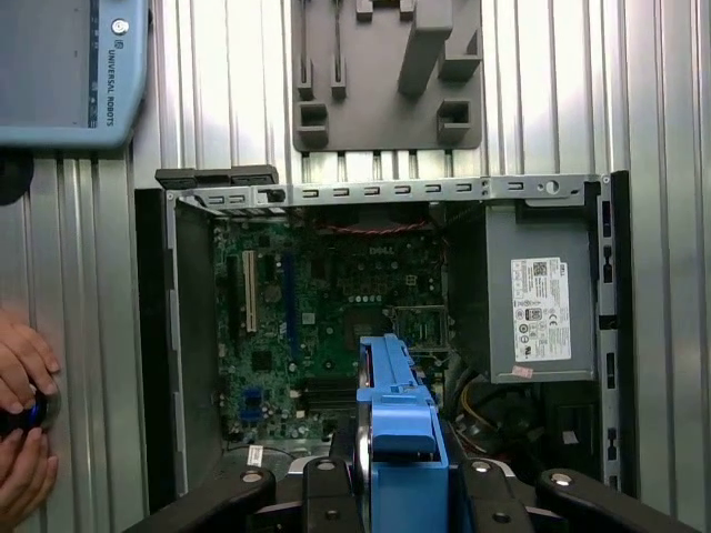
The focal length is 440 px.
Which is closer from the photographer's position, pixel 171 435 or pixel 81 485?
pixel 171 435

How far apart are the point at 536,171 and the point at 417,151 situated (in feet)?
0.443

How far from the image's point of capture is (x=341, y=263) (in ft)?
1.548

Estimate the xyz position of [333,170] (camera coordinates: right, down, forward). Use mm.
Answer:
(-24, -114, 491)

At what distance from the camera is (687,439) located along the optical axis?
0.491 m

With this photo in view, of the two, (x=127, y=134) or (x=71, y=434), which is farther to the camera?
(x=71, y=434)

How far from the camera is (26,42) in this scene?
462 mm

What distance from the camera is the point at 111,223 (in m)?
0.493

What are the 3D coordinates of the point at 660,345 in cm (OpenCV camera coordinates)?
(34.4, 8.3, 49.0)

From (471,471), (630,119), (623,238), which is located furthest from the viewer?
(630,119)

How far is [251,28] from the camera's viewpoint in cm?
49.0

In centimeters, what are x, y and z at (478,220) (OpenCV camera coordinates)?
(9.8, -4.2, 35.2)

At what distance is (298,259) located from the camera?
1.549ft

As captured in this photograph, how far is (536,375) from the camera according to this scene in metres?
0.332

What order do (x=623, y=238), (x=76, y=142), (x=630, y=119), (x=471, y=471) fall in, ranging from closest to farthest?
(x=471, y=471)
(x=623, y=238)
(x=76, y=142)
(x=630, y=119)

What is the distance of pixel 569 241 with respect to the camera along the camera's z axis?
330 millimetres

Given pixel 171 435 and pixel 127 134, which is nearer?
pixel 171 435

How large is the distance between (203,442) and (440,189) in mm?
308

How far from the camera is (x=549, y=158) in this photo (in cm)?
48.9

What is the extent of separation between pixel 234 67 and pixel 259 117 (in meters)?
0.063

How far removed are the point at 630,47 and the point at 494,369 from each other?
416 millimetres

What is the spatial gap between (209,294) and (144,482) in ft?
0.787

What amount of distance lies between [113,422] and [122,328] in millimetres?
109
